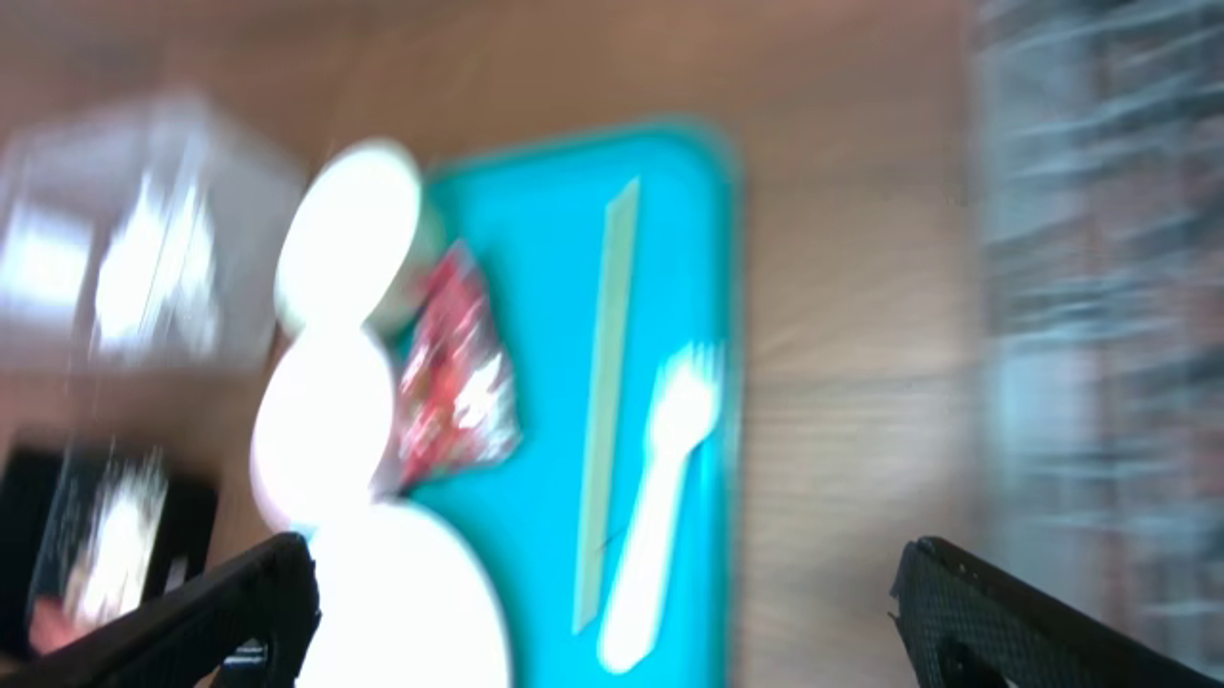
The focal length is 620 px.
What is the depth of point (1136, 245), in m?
0.25
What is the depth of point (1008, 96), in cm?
28.3
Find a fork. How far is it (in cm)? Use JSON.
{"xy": [685, 400], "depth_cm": 31.9}
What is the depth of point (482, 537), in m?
0.36
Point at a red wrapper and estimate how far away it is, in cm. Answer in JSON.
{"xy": [456, 385], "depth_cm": 36.5}
